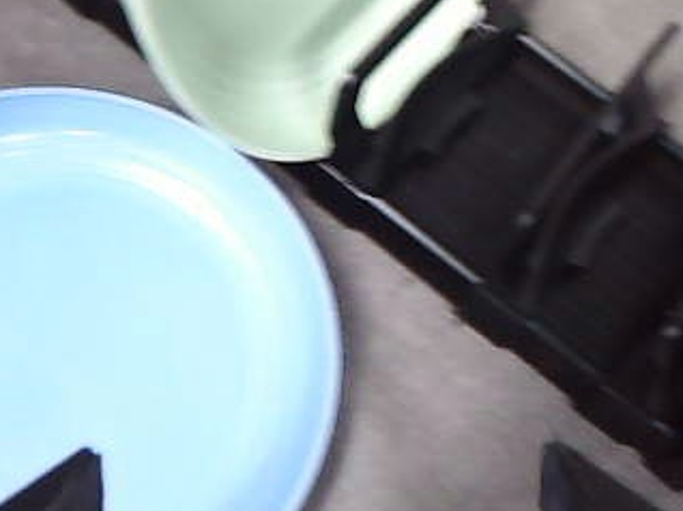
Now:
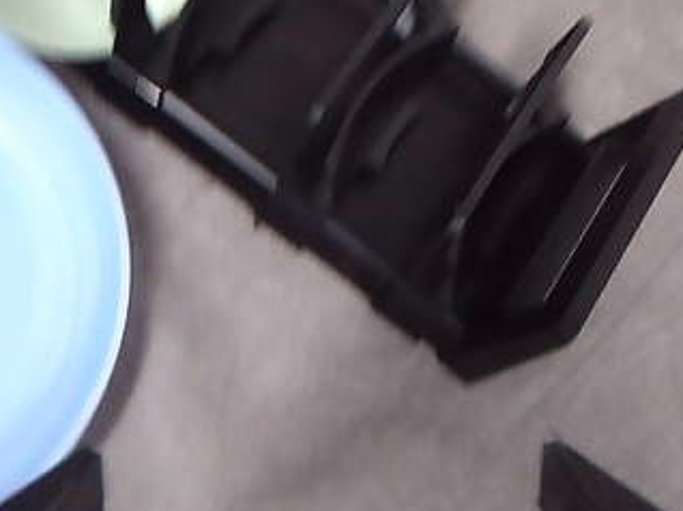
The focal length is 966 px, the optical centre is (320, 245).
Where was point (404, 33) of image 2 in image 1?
[612, 136]
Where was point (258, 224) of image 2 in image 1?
[460, 322]
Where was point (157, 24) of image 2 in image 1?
[367, 131]
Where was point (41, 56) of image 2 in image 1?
[258, 160]
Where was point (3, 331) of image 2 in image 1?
[220, 417]
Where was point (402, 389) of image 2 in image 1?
hidden
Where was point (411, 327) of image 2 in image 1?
[615, 431]
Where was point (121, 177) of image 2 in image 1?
[329, 272]
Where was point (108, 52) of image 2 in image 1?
[322, 159]
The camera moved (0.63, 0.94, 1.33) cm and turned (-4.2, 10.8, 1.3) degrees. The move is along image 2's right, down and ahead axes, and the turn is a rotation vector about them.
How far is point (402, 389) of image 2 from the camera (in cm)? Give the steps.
In image 1: hidden, so can't triangulate
Estimated depth ≈ 37.1 cm
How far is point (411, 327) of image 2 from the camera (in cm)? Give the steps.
In image 1: (615, 431)
Lens distortion: small
With the camera's turn undone = (615, 431) rotated by (4.2, -10.8, -1.3) degrees = (426, 348)
Shift in y = 348 - 327 = 21 px
Pixels from centre = 348 - 245 = 103 px
Depth = (focal length * move down - pixels from centre * move ahead) / shift = (966 * 0.94 - 103 * 1.33) / 21 = (908.04 - 136.99) / 21 = 771.05 / 21 = 36.7 cm
